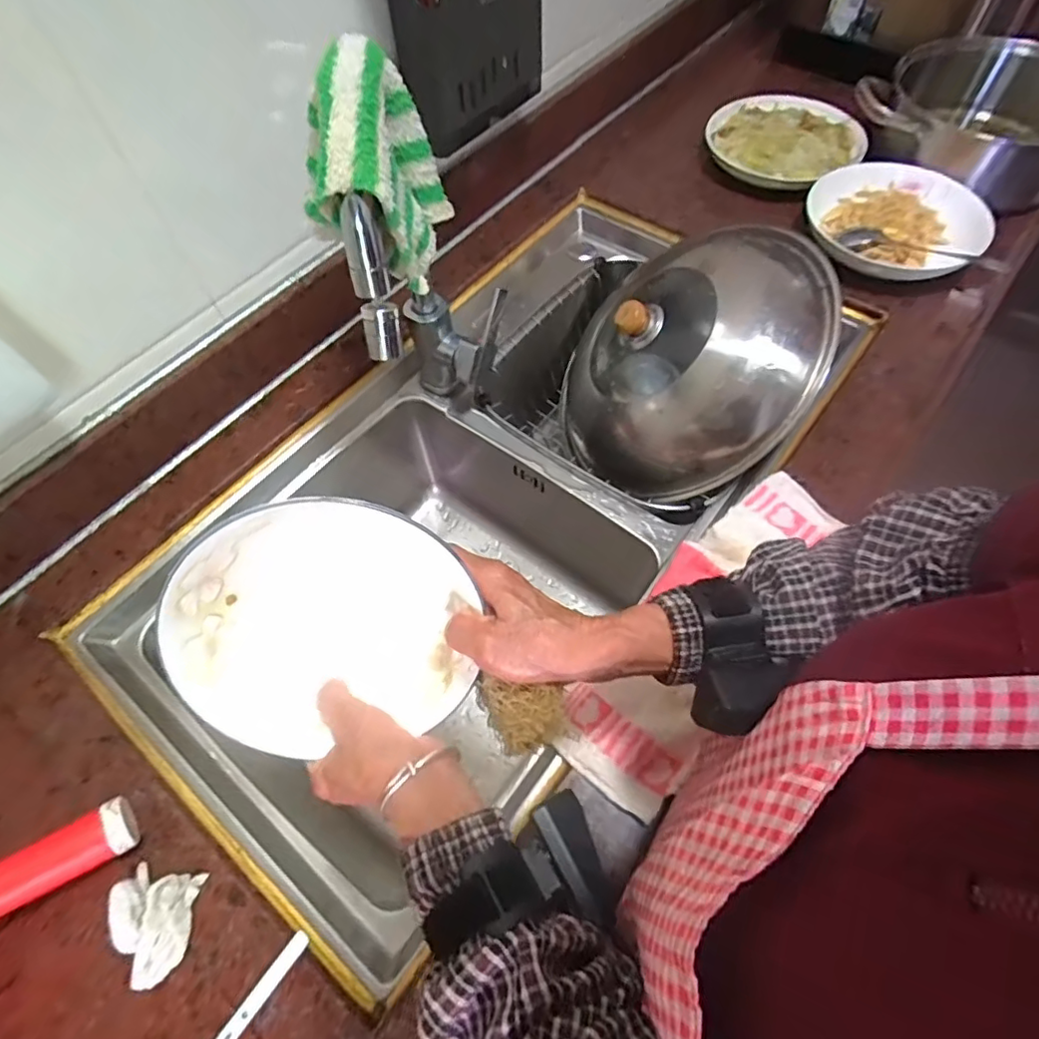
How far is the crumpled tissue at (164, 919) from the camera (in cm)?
39.4
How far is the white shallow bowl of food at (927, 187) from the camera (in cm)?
70.7
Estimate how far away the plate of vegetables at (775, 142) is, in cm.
79.6
